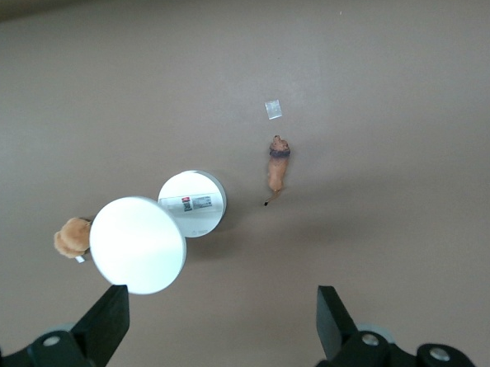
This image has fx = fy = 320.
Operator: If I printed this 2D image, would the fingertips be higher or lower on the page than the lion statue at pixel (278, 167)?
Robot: Lower
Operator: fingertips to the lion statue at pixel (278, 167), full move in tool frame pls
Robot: Right by 6.5 centimeters, up by 3.9 centimeters, forward by 35.9 centimeters
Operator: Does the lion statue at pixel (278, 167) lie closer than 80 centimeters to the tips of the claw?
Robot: Yes
